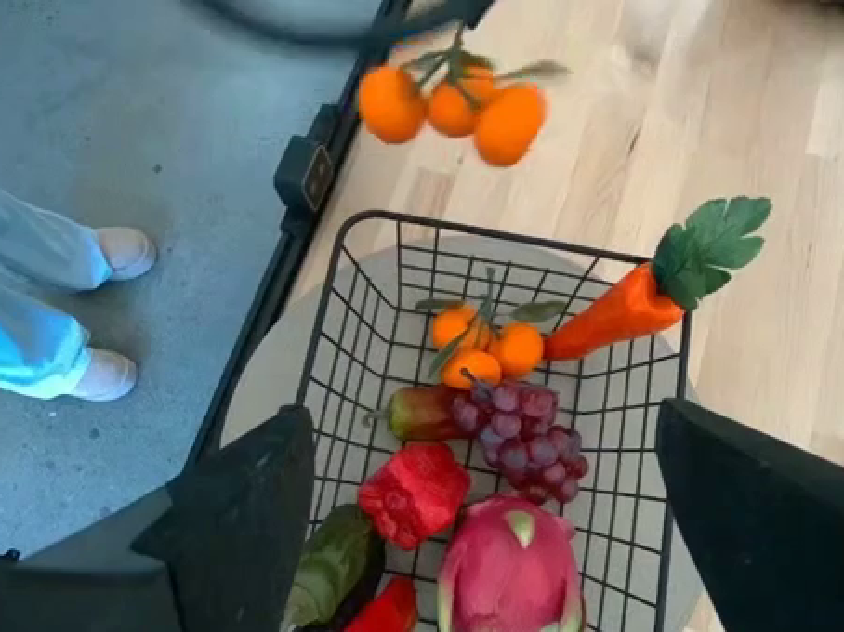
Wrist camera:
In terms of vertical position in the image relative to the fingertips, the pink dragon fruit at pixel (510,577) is further down.
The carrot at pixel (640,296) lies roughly 27.5 centimeters from the fingertips.
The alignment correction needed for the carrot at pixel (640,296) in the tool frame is 12.0 centimeters right and 4.6 centimeters down.
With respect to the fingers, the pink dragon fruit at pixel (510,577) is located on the right.
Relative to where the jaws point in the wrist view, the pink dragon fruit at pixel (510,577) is 19.7 centimeters down.
